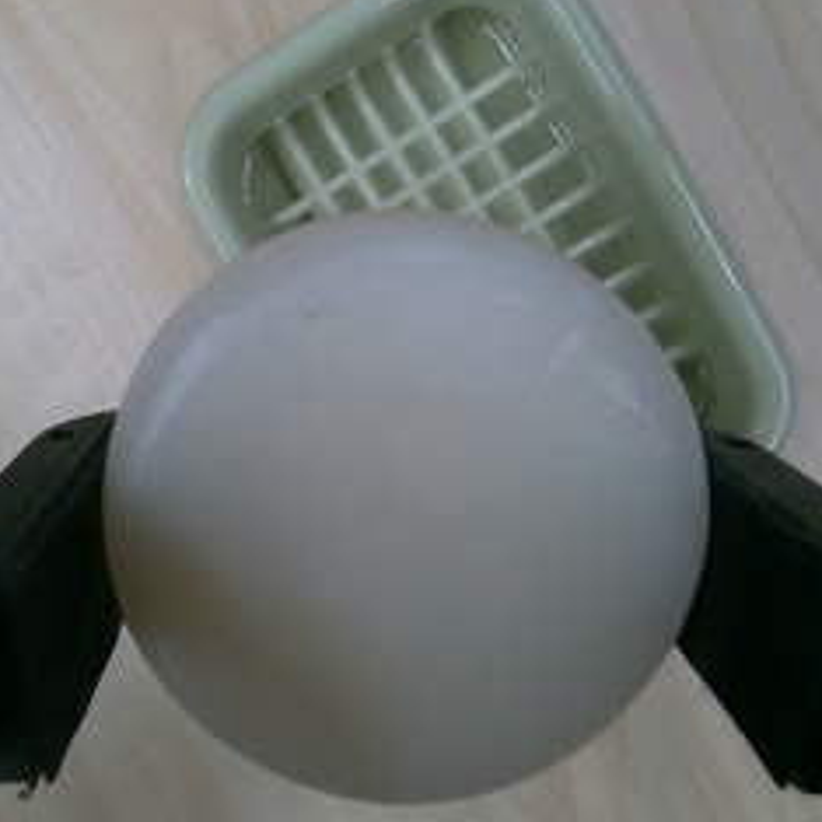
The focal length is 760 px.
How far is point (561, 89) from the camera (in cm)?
14.3
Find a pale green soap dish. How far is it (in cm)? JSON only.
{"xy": [449, 99], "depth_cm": 15.2}
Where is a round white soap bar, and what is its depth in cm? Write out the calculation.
Location: (407, 480)
Endpoints: (106, 507), (704, 507)
Apparent size = 704 - 106 = 598 px
Physical size: about 6.2 cm
Distance = focal length * physical size / apparent size = 760 * 6.2 / 598 = 7.9 cm
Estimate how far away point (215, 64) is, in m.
0.175
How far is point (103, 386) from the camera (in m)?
0.186
